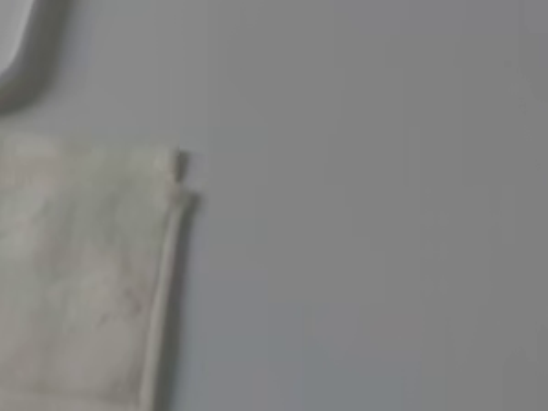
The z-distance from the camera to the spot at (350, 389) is 42.4 centimeters.
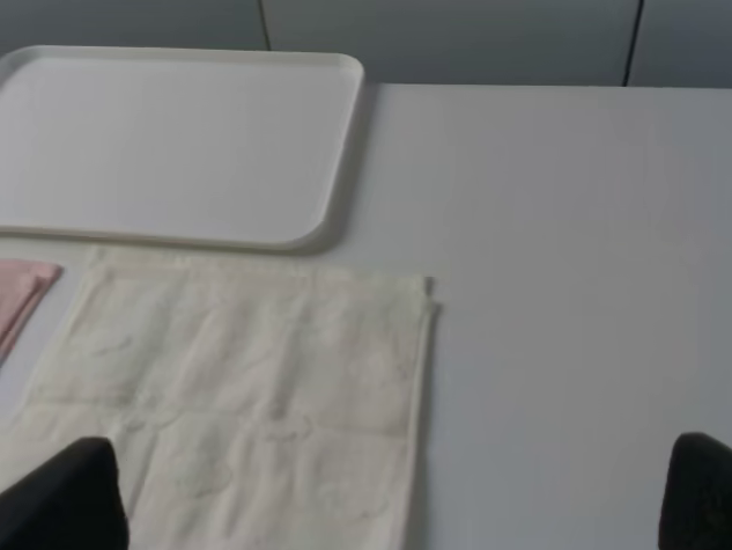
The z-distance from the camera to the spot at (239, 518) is 38.3 centimeters.
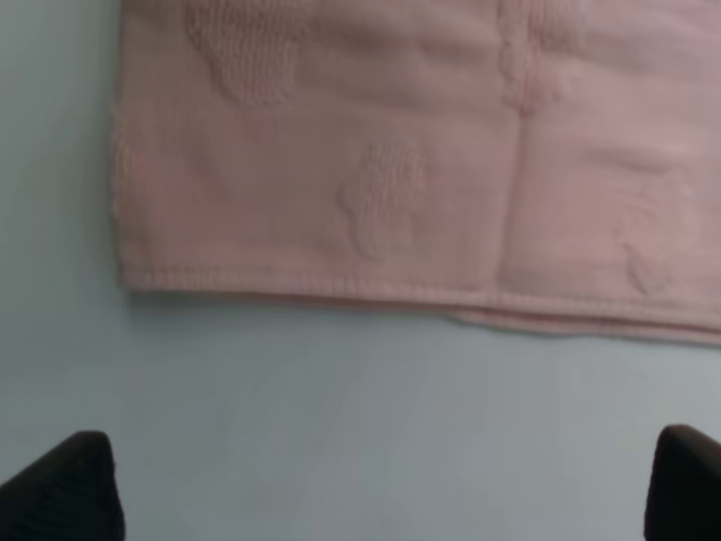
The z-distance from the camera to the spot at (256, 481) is 23.3 centimeters.
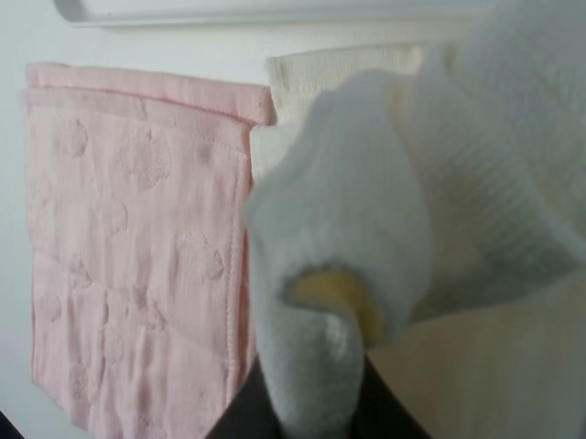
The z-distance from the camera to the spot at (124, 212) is 31.8 centimeters.
